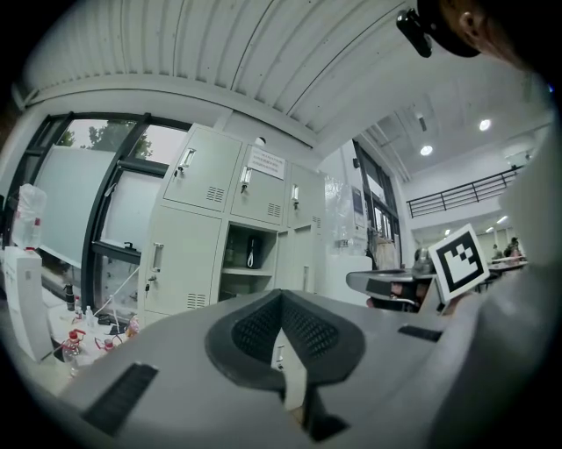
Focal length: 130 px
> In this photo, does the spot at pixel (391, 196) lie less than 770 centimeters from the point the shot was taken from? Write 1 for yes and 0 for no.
1
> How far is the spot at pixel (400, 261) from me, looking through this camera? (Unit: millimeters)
About 3671 millimeters.
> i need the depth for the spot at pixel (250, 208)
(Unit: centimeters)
Its depth is about 61.4 centimeters.
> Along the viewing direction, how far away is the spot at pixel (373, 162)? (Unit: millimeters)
Estimated at 3991 millimeters.
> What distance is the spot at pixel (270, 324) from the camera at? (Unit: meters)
Roughly 0.088 meters from the viewpoint.
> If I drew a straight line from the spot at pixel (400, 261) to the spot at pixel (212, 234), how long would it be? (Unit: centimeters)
Straight line: 572.4 centimeters.
